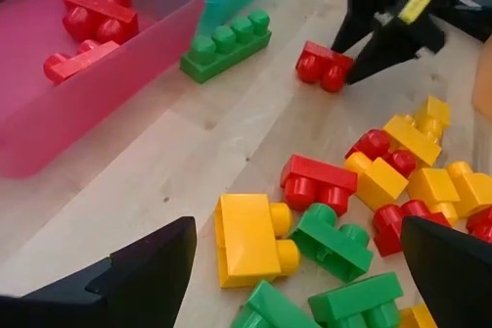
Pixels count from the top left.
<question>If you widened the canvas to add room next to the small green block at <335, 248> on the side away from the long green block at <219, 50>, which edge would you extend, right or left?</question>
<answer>right</answer>
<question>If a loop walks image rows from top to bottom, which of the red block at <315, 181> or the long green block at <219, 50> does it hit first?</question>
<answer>the long green block</answer>
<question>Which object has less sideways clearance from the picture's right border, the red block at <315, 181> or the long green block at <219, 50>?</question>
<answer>the red block</answer>
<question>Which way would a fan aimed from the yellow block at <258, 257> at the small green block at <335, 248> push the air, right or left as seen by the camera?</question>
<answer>right</answer>
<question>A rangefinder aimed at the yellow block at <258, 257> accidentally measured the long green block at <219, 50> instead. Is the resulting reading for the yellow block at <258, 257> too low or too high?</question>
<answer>too high</answer>
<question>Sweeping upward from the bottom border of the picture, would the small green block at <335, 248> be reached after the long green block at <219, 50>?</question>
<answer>no</answer>
